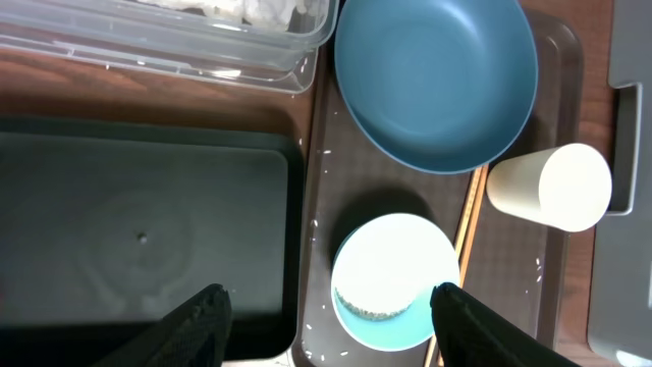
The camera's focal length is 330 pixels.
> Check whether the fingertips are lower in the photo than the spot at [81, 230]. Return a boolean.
True.
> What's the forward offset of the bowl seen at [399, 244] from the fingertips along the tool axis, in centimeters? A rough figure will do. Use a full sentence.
Along the gripper's pointing direction, the bowl seen at [399, 244] lies ahead of the fingertips by 19 centimetres.
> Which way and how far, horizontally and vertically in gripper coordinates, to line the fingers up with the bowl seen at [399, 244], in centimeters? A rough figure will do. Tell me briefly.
The gripper should go 7 centimetres right and 12 centimetres down.
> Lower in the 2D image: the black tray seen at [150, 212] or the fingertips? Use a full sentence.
The fingertips are lower in the 2D image.
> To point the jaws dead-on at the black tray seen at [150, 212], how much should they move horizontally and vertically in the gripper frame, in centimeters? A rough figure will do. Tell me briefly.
The gripper should go 15 centimetres left and 8 centimetres down.
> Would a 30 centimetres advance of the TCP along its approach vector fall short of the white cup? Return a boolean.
false
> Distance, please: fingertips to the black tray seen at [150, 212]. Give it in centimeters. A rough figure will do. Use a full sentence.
Distance from the claw tips to the black tray seen at [150, 212] is estimated at 24 centimetres.
